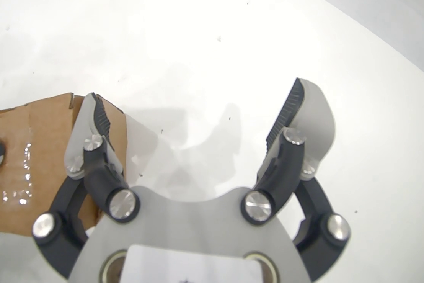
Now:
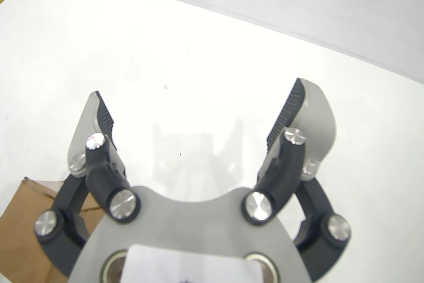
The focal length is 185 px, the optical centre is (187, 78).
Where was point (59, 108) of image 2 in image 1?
[80, 32]
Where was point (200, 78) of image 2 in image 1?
[259, 39]
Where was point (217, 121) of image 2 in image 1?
[275, 90]
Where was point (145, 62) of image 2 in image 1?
[197, 5]
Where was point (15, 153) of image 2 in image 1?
[12, 74]
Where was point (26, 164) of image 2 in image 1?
[27, 91]
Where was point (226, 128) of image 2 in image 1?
[284, 100]
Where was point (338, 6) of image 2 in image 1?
[357, 20]
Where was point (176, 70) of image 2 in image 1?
[233, 23]
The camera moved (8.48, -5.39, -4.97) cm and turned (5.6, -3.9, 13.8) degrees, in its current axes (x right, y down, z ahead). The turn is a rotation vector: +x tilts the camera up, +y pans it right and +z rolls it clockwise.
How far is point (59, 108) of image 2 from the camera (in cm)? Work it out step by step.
Same point in image 1: (80, 32)
Lens distortion: too large to triangulate
Depth ≈ 29.7 cm
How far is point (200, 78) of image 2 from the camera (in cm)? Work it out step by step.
Same point in image 1: (259, 39)
Lens distortion: small
With the camera's turn undone = (259, 39) rotated by (-5.6, 3.9, -13.8) degrees = (263, 39)
Shift in x = 263 − 200 = 63 px
Pixels from centre = 263 − 187 = 76 px
Depth = (focal length × move right − pixels from centre × move ahead) ÷ shift = (185 × 8.48 − 76 × (-4.97)) ÷ 63 = (1568.8 − (-377.72)) ÷ 63 = 1946.52 ÷ 63 = 30.9 cm
